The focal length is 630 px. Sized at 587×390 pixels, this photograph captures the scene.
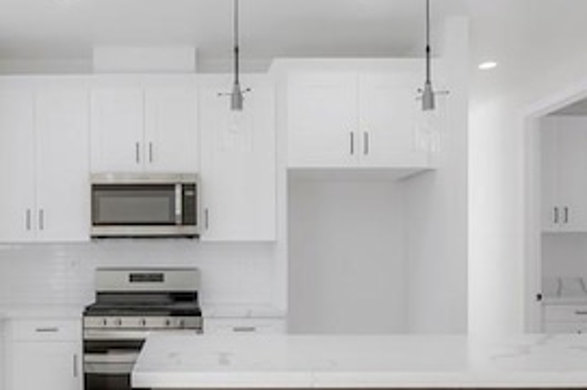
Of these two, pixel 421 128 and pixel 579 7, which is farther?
pixel 579 7

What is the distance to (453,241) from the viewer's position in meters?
4.28

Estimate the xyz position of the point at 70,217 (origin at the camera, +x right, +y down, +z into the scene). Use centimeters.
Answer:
(-156, 16, 423)

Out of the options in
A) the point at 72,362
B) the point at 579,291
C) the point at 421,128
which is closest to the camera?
the point at 421,128

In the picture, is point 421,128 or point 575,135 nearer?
point 421,128

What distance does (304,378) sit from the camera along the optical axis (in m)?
1.84

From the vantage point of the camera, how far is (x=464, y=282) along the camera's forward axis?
4204 mm

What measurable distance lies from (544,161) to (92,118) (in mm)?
4250

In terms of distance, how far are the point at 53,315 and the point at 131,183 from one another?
1.04 metres

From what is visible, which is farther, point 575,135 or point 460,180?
point 575,135

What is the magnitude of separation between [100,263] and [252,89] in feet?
5.39

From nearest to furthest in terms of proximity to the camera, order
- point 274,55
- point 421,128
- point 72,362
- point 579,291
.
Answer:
point 421,128, point 72,362, point 274,55, point 579,291

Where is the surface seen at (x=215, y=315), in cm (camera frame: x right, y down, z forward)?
(-52, 79, 405)

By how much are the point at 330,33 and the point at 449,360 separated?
2.85m

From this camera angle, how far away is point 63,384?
393cm

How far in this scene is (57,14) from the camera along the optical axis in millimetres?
3820

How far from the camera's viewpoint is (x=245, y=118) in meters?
4.46

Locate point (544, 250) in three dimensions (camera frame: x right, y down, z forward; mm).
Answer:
(2323, 566, 6524)

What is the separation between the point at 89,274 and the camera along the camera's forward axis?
4482mm

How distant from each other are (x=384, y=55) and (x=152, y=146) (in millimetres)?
1809

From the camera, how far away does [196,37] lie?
4.41 m

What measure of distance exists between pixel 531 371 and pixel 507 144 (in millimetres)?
4403

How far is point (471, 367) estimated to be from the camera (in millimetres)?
2002
